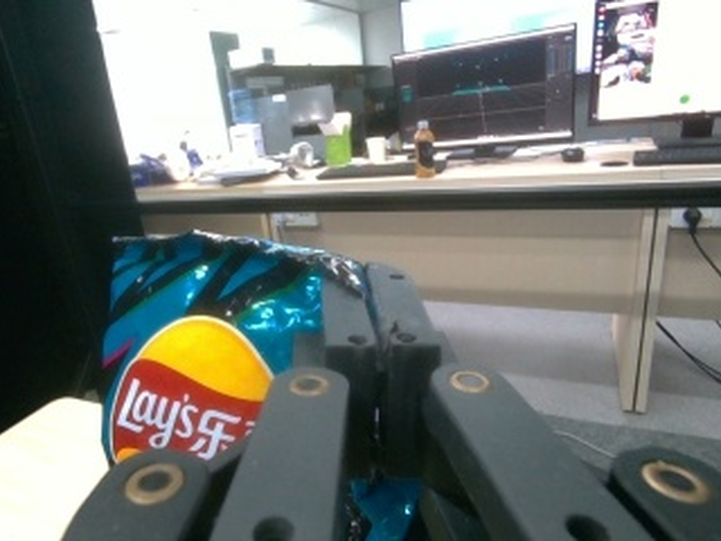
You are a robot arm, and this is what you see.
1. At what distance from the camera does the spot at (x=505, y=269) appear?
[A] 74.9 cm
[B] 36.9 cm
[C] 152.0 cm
[C] 152.0 cm
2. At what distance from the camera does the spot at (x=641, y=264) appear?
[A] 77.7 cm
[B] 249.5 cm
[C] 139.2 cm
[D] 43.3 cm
[C] 139.2 cm
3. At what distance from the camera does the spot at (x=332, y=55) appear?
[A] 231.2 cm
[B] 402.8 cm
[B] 402.8 cm
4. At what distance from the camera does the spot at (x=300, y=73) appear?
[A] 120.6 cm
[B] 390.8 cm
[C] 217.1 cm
[B] 390.8 cm
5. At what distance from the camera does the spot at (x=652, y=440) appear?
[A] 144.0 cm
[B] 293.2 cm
[A] 144.0 cm
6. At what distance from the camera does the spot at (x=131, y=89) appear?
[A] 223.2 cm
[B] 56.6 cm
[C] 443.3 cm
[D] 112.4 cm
[A] 223.2 cm
